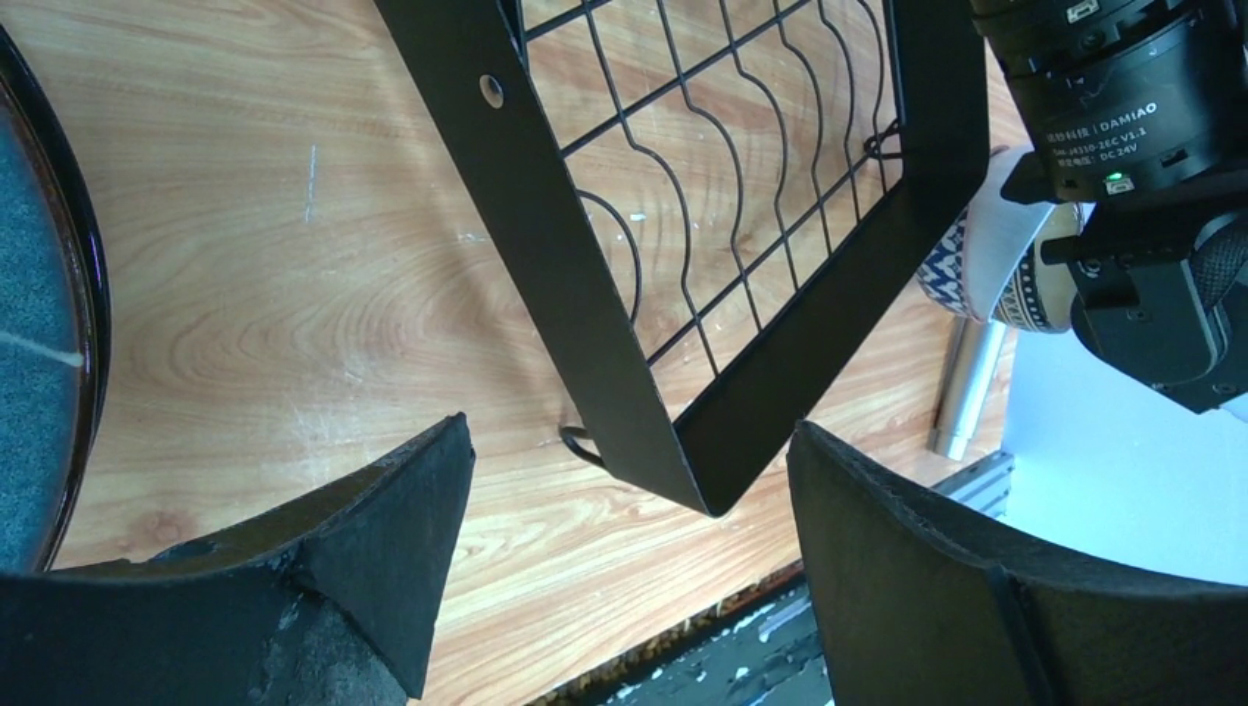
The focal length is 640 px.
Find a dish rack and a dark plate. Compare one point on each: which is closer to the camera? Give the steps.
Dish rack: at (668, 81), depth ~ 27.4 cm
Dark plate: at (53, 283), depth ~ 10.6 cm
Comparison: 10.6 < 27.4
Closer to the camera: dark plate
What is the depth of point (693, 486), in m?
0.210
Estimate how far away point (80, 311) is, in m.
0.108
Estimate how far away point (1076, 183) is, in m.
0.214
